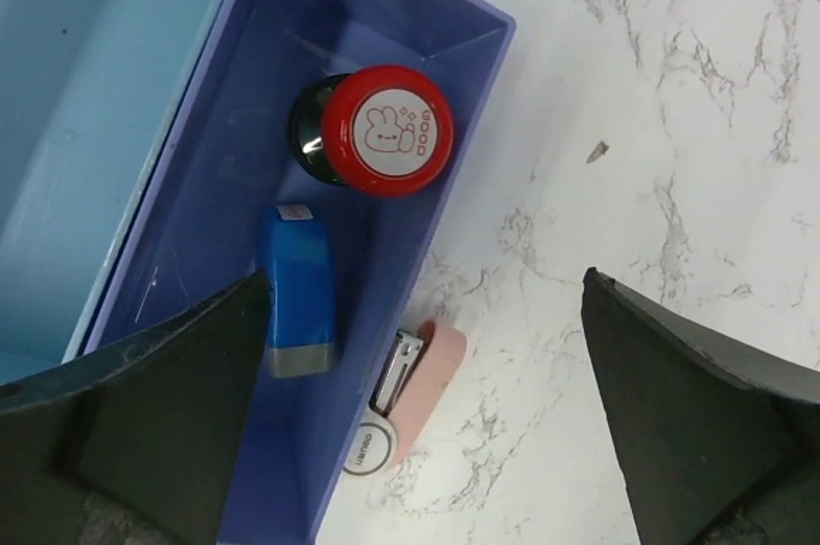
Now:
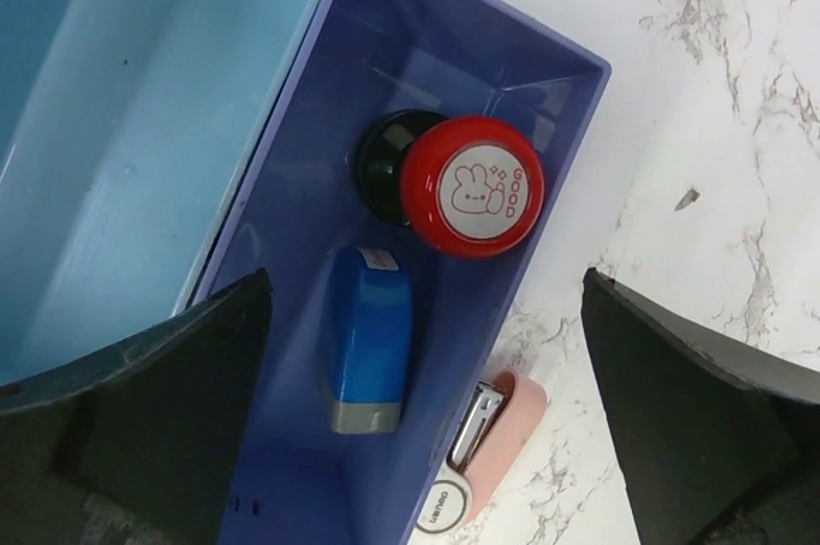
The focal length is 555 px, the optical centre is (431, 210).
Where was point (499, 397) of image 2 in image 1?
[419, 343]
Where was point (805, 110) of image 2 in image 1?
[705, 66]
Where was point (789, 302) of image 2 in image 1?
[702, 249]
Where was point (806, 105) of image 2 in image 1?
[706, 60]
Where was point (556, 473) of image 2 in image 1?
[486, 420]
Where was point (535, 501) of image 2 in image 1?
[467, 449]
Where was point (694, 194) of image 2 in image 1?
[604, 146]
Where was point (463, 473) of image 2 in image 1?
[386, 416]
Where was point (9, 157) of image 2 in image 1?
out of view
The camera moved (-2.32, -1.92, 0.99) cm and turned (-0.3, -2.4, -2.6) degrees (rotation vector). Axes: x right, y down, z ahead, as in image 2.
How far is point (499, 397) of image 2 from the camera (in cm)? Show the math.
Same point in image 1: (419, 343)
Lens distortion: small
With the camera's turn undone = (419, 343) rotated by (0.3, 2.4, 2.6) degrees = (436, 340)
Disparity in x = 436 - 499 = -63 px
Pixels from centre = 436 - 431 = 5 px
Depth = (focal length × move right - pixels from centre × move ahead) / disparity = (555 × (-2.32) - 5 × 0.99) / (-63) = (-1287.6 - 4.95) / (-63) = -1292.55 / (-63) = 20.5 cm
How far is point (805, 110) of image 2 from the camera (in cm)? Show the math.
Same point in image 1: (705, 66)
Lens distortion: small
With the camera's turn undone = (705, 66) rotated by (0.3, 2.4, 2.6) degrees = (741, 73)
Disparity in x = 741 - 805 = -64 px
Pixels from centre = 741 - 431 = 310 px
Depth = (focal length × move right - pixels from centre × move ahead) / disparity = (555 × (-2.32) - 310 × 0.99) / (-64) = (-1287.6 - 306.9) / (-64) = -1594.5 / (-64) = 24.9 cm
